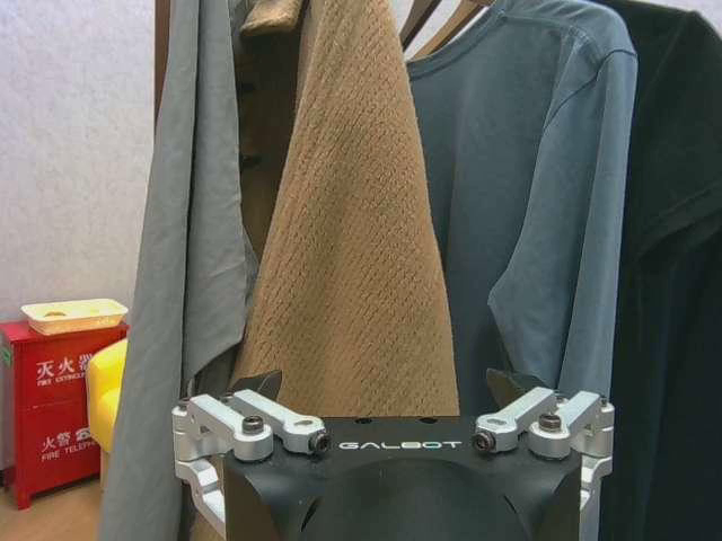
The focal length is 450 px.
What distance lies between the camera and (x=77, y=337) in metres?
1.207

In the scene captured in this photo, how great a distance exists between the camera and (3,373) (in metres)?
1.183

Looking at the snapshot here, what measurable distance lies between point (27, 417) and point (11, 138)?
0.730 meters

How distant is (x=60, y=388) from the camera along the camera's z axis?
47.75 inches

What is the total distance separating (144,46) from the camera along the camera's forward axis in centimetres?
122.5

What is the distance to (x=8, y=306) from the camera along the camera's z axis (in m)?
1.173

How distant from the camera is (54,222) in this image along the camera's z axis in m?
1.192

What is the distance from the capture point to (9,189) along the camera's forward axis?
3.661 feet

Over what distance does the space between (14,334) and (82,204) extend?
383 mm

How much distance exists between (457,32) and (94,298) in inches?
49.91

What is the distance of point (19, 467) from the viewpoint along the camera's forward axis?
1195mm

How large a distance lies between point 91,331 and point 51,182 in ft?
1.369

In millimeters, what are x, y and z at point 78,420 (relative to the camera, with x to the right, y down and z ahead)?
(-822, 416, 1263)

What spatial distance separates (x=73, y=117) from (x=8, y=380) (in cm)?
72.3

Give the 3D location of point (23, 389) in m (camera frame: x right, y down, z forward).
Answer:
(-0.899, 0.298, 1.156)

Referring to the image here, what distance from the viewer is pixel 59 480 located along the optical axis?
1.267 meters

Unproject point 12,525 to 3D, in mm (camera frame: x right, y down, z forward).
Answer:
(-924, 656, 1159)

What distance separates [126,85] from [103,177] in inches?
10.43
